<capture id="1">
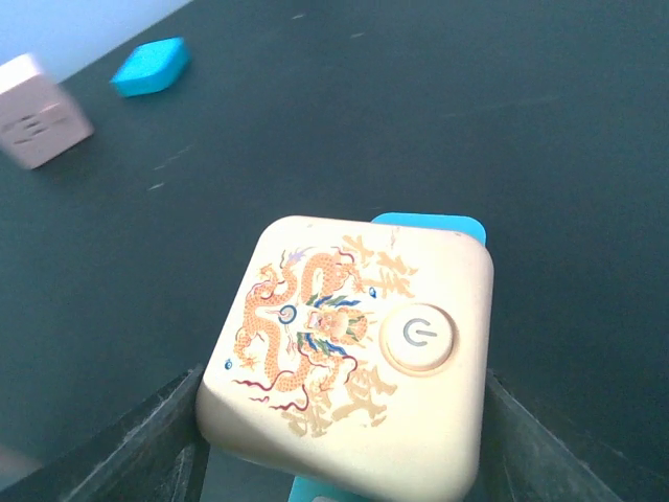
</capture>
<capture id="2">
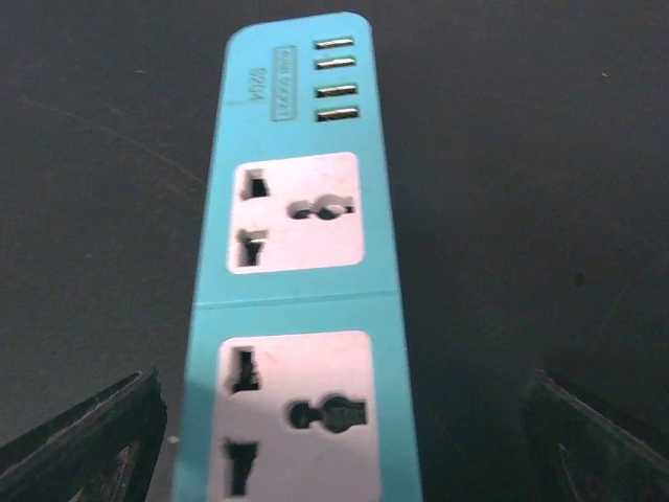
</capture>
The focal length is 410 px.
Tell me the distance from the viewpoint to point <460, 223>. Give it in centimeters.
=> 13.2 centimeters
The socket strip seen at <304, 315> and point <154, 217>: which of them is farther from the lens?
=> point <154, 217>
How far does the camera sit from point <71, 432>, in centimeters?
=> 6.7 centimeters
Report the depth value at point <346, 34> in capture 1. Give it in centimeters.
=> 34.6 centimeters
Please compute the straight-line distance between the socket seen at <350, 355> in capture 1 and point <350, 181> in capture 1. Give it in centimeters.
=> 17.4 centimeters
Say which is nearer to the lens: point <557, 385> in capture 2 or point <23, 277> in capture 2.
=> point <557, 385> in capture 2
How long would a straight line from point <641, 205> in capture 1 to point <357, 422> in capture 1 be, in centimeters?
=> 18.3 centimeters
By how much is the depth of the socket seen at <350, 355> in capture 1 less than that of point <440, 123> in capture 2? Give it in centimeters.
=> 7.4 centimeters
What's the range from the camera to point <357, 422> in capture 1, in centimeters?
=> 7.1 centimeters
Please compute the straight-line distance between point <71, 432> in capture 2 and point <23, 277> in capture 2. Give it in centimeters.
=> 10.2 centimeters
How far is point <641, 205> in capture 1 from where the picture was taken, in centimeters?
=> 18.5 centimeters
